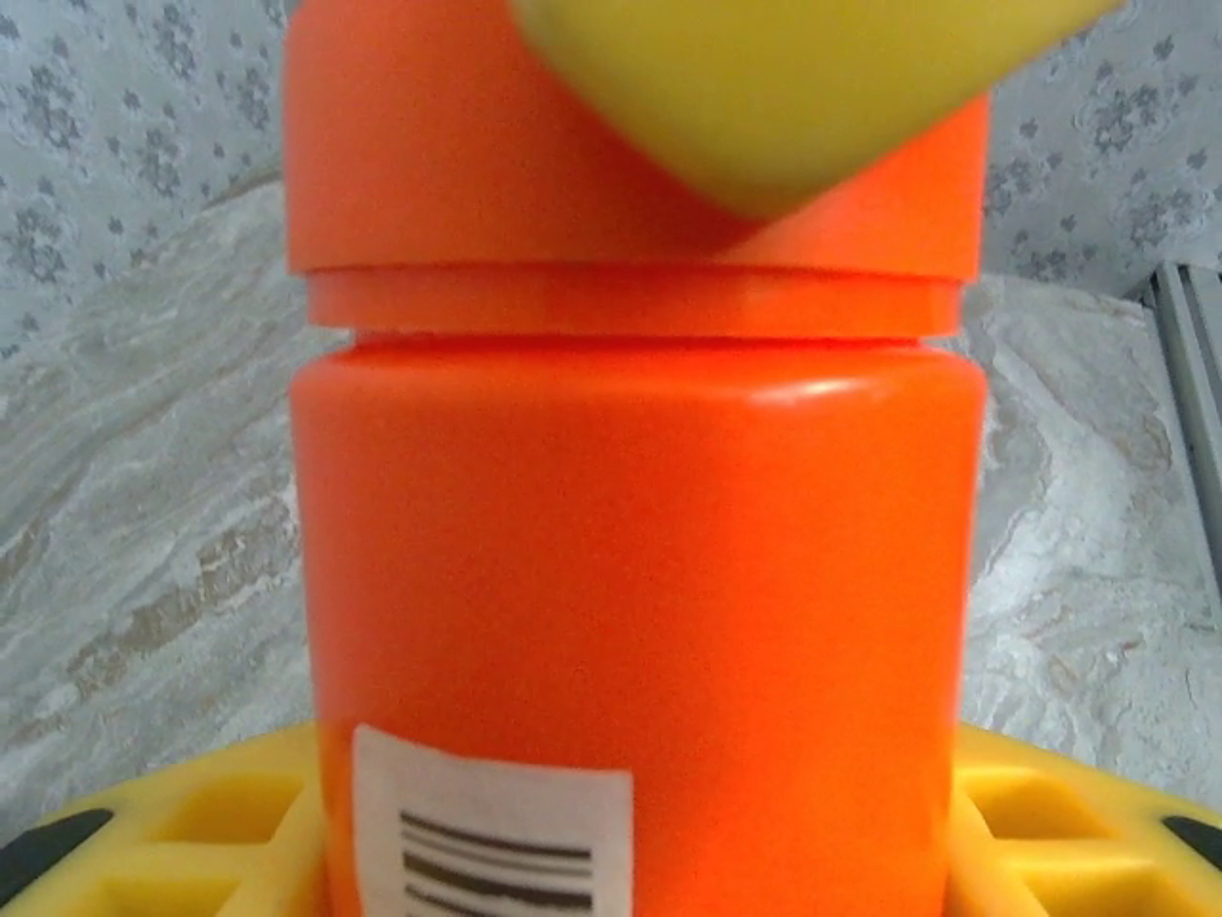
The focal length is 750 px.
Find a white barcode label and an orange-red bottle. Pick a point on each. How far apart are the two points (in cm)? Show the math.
White barcode label: at (461, 835), depth ≈ 5.2 cm
Orange-red bottle: at (638, 444), depth ≈ 4.4 cm
Gap across the image ≈ 3.0 cm
Depth gap = 5.2 - 4.4 = 0.8 cm
Distance = √(gap across the image² + depth gap²) = √(3.0² + 0.8²) = 3.1 cm
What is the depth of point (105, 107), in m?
0.50
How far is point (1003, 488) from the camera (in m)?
0.43
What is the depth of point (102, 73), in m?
0.49
